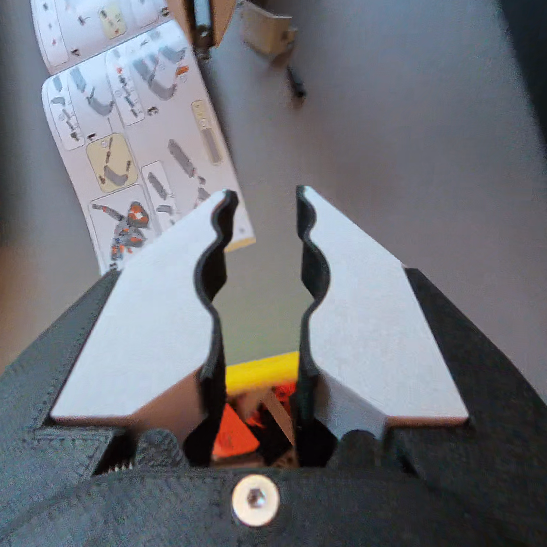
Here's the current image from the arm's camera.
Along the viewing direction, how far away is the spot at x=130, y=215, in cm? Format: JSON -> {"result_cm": 29}
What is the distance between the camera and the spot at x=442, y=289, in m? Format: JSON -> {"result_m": 0.25}
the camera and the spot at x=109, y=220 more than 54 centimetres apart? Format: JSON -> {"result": false}
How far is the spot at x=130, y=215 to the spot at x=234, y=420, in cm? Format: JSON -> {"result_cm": 16}
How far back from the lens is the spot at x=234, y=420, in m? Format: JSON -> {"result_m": 0.23}
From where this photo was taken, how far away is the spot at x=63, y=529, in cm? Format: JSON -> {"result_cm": 5}
